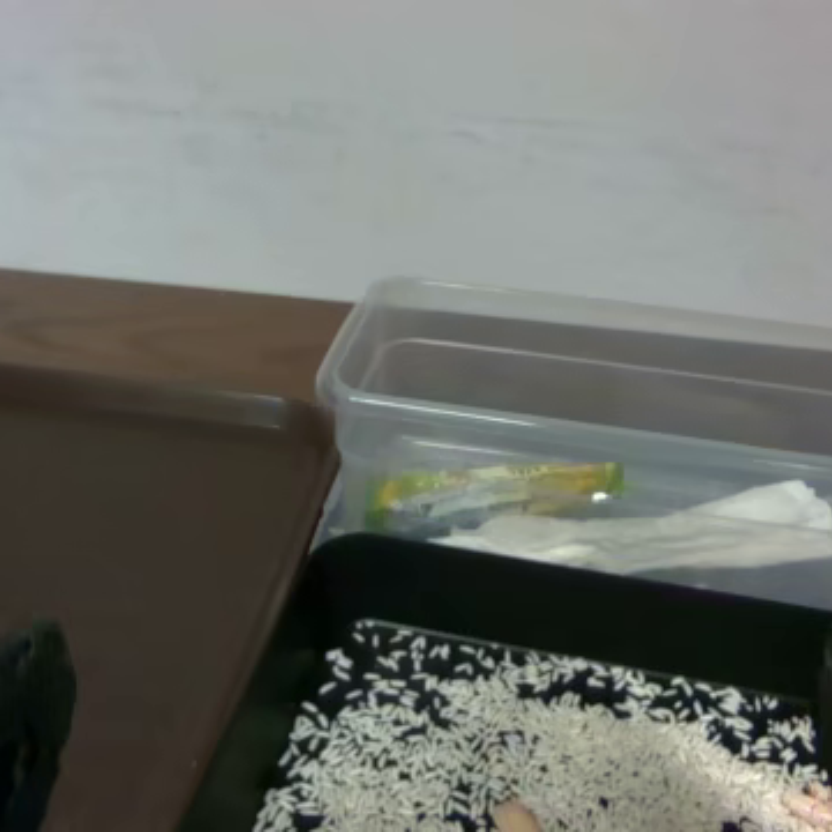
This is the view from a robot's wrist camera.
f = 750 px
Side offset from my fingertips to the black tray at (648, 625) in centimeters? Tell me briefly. Looks like 8.6 cm right.
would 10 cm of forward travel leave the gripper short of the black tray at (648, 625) yep
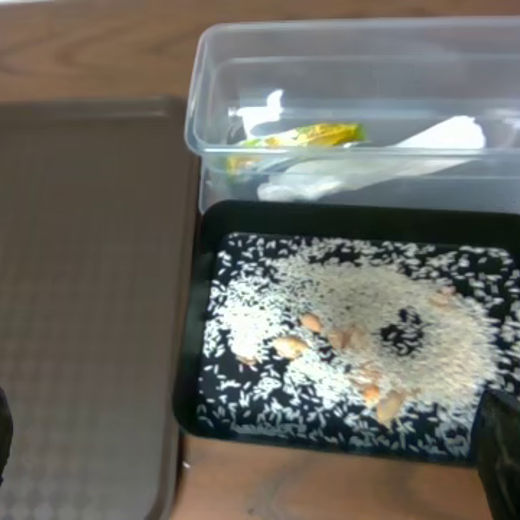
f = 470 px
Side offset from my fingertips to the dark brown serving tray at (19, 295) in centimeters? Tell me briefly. Looks like 19.1 cm left.
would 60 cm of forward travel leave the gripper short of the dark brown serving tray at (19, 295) nope
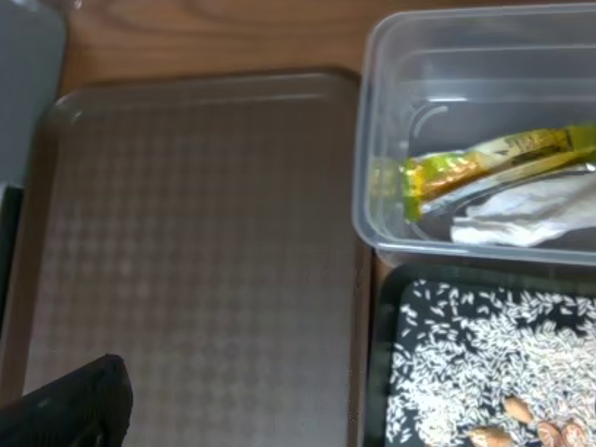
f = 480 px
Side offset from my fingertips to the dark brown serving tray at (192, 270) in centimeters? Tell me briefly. Looks like 13.1 cm left.
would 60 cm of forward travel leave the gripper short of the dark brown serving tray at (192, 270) nope
